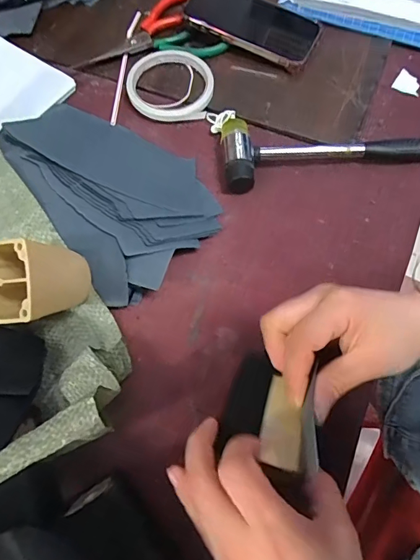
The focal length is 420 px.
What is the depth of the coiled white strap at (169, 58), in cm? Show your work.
Edge pixels: (125, 85), (214, 85)
Real size ≈ 9.5 cm
Size in the image = 214 − 125 = 89 px
Distance = focal length × real size / size in the image = 420 × 9.5 / 89 = 44.8 cm
